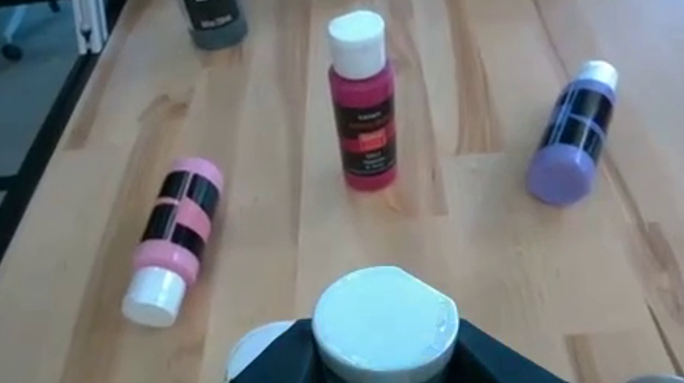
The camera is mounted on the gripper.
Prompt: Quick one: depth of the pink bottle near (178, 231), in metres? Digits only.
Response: 0.268

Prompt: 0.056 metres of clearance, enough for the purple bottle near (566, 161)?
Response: Yes

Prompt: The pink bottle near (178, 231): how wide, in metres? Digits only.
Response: 0.031

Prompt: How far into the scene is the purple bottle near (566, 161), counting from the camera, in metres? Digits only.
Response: 0.265

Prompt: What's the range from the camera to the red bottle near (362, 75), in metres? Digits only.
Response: 0.249

